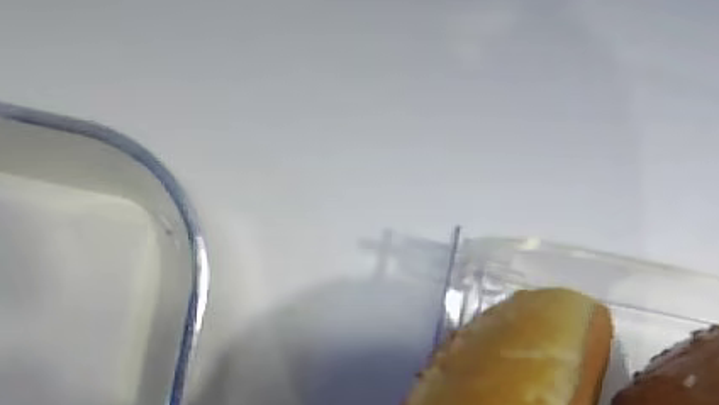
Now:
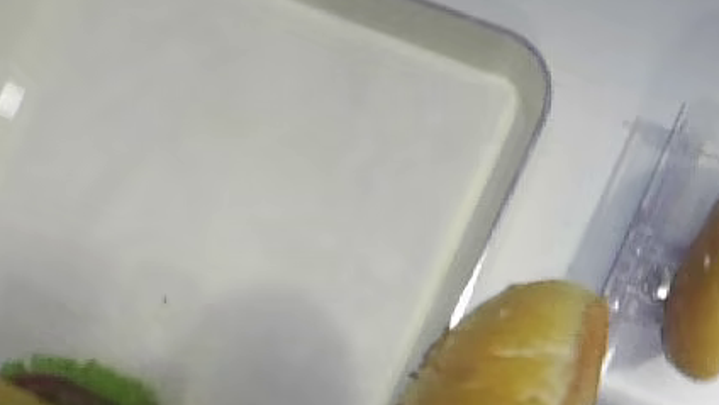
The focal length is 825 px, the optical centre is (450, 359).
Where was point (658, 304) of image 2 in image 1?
out of view
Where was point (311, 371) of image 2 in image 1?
out of view
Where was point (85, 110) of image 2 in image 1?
out of view
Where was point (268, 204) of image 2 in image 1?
out of view
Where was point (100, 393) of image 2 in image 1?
out of view
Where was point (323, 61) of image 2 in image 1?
out of view
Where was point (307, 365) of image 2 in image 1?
out of view
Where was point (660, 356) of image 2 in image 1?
out of view
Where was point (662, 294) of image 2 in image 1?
out of view
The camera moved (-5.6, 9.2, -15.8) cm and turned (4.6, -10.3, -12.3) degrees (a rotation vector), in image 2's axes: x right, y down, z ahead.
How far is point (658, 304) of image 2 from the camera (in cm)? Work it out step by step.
Match in image 1: out of view, so can't triangulate
Depth ≈ 35.0 cm
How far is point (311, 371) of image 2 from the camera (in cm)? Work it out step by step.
Match in image 1: out of view, so can't triangulate
Depth ≈ 36.1 cm
